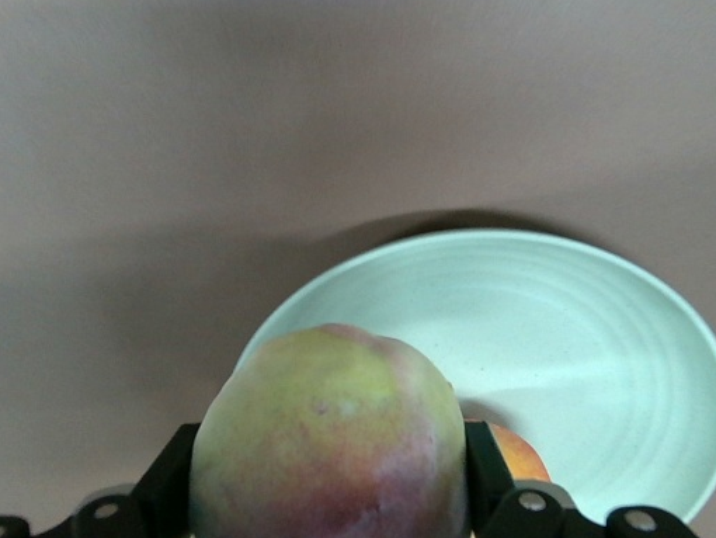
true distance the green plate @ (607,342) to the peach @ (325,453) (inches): 6.3
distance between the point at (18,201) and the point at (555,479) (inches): 10.9
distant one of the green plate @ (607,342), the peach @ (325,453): green plate
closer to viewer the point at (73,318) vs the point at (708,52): point at (708,52)
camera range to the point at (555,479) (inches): 10.7
